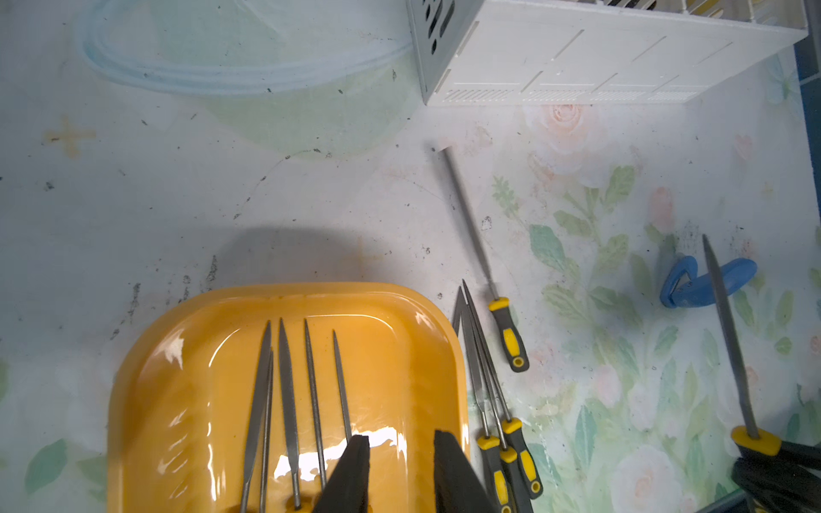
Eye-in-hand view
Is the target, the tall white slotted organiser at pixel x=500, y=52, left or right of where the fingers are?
It's right for the tall white slotted organiser at pixel x=500, y=52.

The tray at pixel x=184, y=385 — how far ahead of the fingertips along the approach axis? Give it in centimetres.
Close to 6.0 centimetres.

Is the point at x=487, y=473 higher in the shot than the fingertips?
No.

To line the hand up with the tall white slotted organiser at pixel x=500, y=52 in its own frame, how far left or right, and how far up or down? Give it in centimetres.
Aligning the claw with the tall white slotted organiser at pixel x=500, y=52 in the gripper's frame takes 6.7 centimetres to the right and 12.6 centimetres up.

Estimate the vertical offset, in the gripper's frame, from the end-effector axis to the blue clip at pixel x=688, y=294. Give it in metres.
In the end effector's frame, the vertical correction needed to align with the blue clip at pixel x=688, y=294 is 0.058 metres down.

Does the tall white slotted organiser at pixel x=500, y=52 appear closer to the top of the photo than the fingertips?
Yes.

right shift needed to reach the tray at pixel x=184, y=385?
no

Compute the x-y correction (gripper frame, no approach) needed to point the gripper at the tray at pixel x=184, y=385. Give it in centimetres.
Aligning the claw with the tray at pixel x=184, y=385 in the end effector's frame takes 12.7 centimetres to the left and 4.1 centimetres down.

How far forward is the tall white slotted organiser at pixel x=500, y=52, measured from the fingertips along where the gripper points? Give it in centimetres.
17.5 centimetres more.

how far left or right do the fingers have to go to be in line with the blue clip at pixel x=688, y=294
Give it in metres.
My estimate is 0.288 metres to the right.

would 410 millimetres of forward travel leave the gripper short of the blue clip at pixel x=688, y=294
no

